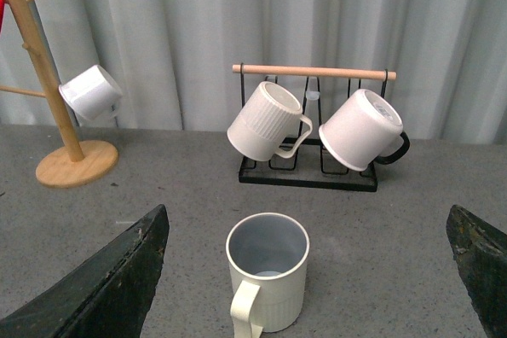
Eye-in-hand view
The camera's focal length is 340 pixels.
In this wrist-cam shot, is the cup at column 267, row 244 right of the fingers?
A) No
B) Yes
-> A)
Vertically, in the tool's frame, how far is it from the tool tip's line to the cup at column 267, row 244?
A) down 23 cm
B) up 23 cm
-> A)
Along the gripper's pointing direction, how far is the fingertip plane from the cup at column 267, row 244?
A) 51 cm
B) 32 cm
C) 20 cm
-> C)
